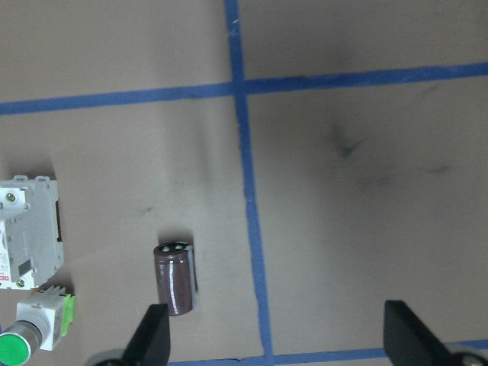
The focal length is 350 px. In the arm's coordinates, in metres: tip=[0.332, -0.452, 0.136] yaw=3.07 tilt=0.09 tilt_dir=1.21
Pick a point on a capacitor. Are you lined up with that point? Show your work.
Capacitor: at (173, 257)
Where the gripper would land: (265, 224)
Offset right in the picture ≈ -0.070 m
Offset up in the picture ≈ -0.017 m
Picture right, in the arm's axes = (cos(yaw), sin(yaw)) = (cos(3.07), sin(3.07)) = (-0.997, 0.072)
Picture up, in the arm's axes = (-sin(yaw), cos(yaw)) = (-0.072, -0.997)
Move = offset right × picture right + offset up × picture up = -0.070 × (-0.997, 0.072) + (-0.017) × (-0.072, -0.997) = (0.071, 0.012) m
New position = tip + move = (0.332, -0.452) + (0.071, 0.012) = (0.403, -0.440) m
Distance to move = √(0.071² + 0.012²) = 0.072 m
Lined up (within 0.02 m)? 0.072 ≥ 0.02, so no
